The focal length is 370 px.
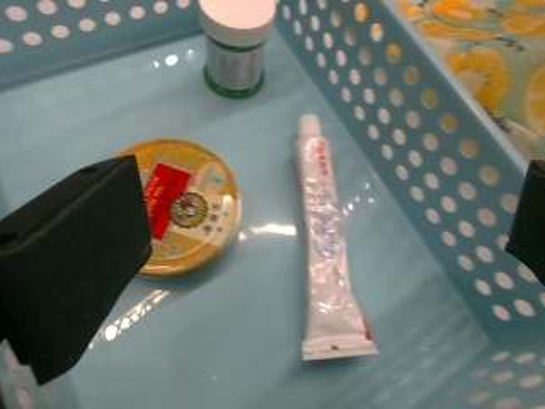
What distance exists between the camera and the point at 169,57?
24.8cm

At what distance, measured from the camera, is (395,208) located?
219 mm

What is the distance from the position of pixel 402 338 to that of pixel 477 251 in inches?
2.34

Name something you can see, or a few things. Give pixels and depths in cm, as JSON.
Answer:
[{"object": "white tube", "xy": [329, 247], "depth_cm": 18.8}, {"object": "small white-capped bottle", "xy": [234, 45], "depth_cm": 20.0}, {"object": "round gold tin", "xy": [186, 208], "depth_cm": 18.4}]

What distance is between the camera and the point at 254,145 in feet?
0.747

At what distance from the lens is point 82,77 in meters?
0.237

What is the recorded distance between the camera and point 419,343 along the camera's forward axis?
188 mm

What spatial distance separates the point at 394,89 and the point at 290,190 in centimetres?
8.0

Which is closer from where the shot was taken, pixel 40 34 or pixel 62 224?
pixel 62 224

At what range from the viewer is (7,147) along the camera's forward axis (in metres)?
0.215

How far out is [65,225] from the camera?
0.208 feet

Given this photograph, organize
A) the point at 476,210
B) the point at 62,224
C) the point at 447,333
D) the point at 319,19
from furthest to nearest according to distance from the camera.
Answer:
the point at 319,19, the point at 447,333, the point at 476,210, the point at 62,224

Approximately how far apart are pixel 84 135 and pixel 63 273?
0.182m

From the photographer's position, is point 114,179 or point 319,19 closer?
point 114,179

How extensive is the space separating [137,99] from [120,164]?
0.174 m

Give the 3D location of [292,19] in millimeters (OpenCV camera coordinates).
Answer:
(13, -123, 244)

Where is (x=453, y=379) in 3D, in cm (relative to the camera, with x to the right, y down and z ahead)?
(9.1, 8.8, 17.7)

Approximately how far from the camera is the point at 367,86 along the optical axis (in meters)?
0.203
